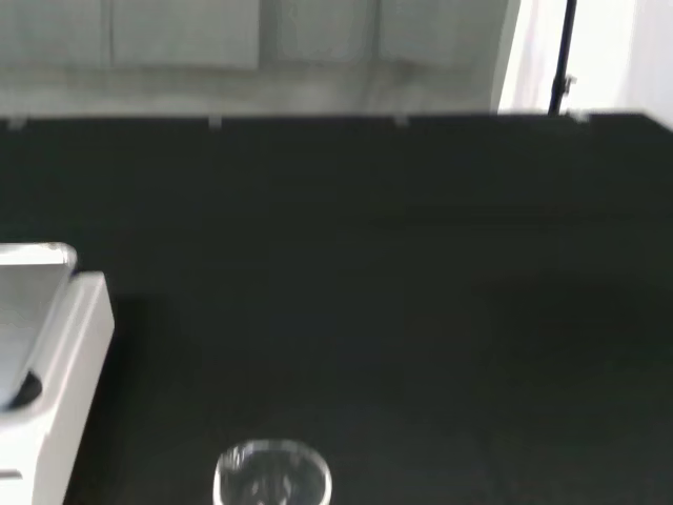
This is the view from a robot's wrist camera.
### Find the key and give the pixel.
key not found

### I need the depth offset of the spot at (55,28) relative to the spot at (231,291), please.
48.8 cm

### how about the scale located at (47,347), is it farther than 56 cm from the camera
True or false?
false

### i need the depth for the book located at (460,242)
book not found

